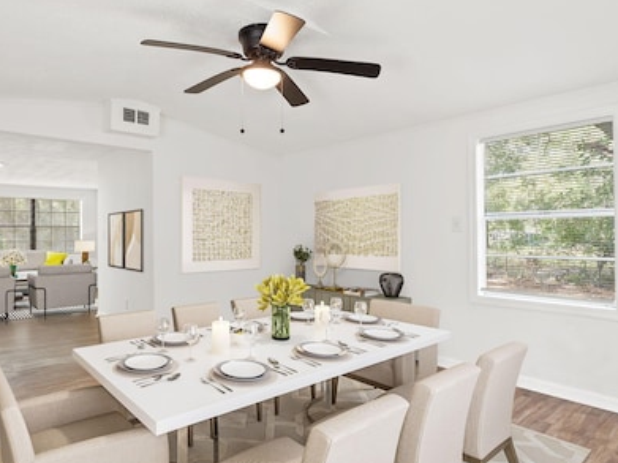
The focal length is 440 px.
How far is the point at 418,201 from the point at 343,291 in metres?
1.25

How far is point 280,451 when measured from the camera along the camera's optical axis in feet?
5.86

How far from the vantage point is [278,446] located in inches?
71.6

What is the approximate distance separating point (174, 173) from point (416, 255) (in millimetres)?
2825

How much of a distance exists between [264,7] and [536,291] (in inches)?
125

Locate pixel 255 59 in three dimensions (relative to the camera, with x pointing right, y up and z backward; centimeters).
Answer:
(-31, 99, -246)

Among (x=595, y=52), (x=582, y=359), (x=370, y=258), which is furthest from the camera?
(x=370, y=258)

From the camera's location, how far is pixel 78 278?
6.63 meters

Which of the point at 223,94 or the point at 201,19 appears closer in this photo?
the point at 201,19

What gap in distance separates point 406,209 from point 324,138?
4.30 feet

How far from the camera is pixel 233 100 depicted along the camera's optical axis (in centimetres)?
424

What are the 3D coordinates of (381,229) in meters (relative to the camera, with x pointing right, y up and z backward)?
(0.77, 0.03, -4.76)

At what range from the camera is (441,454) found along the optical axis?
5.74 feet

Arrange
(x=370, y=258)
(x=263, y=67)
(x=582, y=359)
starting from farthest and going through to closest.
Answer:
(x=370, y=258)
(x=582, y=359)
(x=263, y=67)

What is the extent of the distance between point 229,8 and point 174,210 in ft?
9.58

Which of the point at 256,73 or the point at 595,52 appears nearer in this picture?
the point at 256,73

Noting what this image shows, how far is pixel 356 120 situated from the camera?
4.47m

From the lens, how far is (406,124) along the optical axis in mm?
4400

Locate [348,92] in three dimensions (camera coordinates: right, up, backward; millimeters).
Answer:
(342, 1244, -3881)

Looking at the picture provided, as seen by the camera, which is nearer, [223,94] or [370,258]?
[223,94]

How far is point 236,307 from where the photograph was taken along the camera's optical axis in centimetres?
284

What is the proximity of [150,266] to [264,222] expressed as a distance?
63.9 inches

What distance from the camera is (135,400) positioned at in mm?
1607
